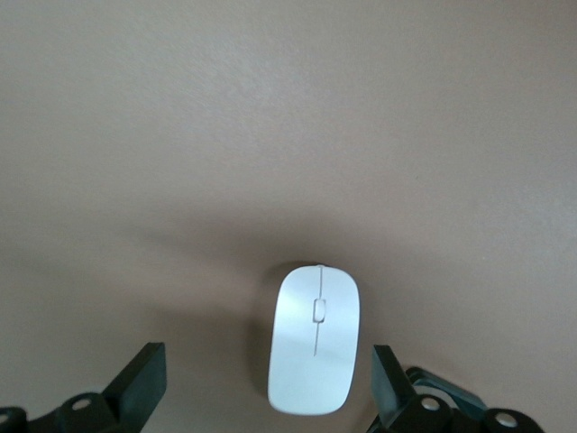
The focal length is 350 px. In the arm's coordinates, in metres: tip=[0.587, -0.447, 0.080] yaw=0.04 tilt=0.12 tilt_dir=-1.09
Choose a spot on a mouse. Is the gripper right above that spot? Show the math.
Mouse: at (315, 338)
Where the gripper would land: (270, 283)
Offset right in the picture ~ 0.029 m
Offset up in the picture ~ -0.029 m
Picture right, in the arm's axes = (cos(yaw), sin(yaw)) = (cos(0.04), sin(0.04)) = (0.999, 0.040)
Picture up, in the arm's axes = (-sin(yaw), cos(yaw)) = (-0.040, 0.999)
Move = offset right * picture right + offset up * picture up = 0.029 * (0.999, 0.040) + (-0.029) * (-0.040, 0.999) = (0.030, -0.028) m
New position = tip + move = (0.587, -0.447) + (0.030, -0.028) = (0.617, -0.475) m
Distance to move = sqrt(0.030**2 + (-0.028)**2) = 0.041 m
Lined up (within 0.02 m)? 0.041 >= 0.02, so no
